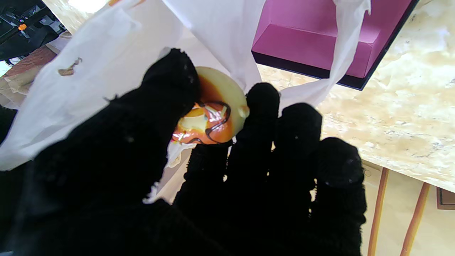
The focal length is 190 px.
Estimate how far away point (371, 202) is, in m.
0.38
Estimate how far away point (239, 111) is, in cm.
10.1
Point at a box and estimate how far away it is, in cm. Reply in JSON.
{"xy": [296, 33], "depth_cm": 24.1}
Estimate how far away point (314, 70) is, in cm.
20.3
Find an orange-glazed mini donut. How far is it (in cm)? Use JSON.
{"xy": [212, 123], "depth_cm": 10.1}
